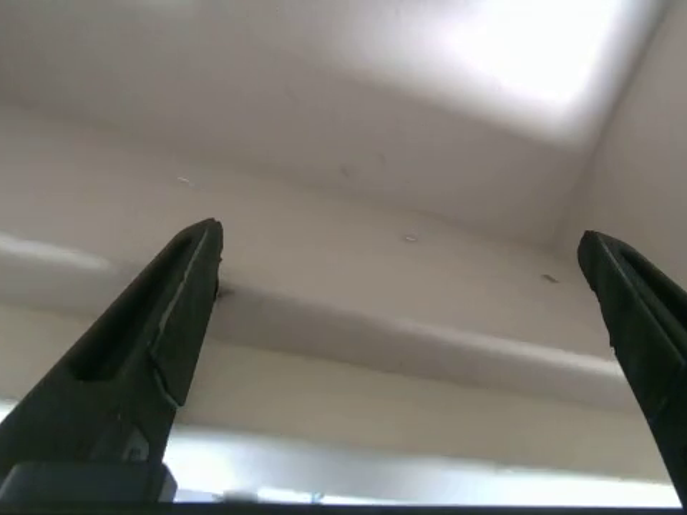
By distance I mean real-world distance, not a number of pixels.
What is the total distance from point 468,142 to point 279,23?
10.9 cm

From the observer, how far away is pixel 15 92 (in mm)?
217

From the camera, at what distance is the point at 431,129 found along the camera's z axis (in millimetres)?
238

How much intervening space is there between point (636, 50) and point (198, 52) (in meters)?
0.211

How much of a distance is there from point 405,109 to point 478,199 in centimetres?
6.4

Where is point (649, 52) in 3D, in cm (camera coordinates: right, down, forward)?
(14.8, -9.9, 21.5)

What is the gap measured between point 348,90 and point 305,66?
23 millimetres

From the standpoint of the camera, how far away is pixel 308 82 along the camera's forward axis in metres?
0.224

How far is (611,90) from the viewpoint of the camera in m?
0.231

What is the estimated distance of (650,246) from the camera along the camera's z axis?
191 mm

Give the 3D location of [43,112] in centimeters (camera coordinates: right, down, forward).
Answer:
(-13.7, -6.7, 22.1)

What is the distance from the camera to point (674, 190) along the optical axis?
18.5 cm

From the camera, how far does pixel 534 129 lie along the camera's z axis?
0.241 m

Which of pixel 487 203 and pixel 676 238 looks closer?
pixel 676 238

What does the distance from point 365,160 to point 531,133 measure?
0.090m

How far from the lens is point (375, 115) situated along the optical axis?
0.764 feet

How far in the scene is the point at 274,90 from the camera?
0.736ft

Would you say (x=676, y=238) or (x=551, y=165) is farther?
(x=551, y=165)

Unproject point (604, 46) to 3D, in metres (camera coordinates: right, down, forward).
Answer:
(0.132, -0.106, 0.226)

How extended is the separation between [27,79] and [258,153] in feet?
0.343
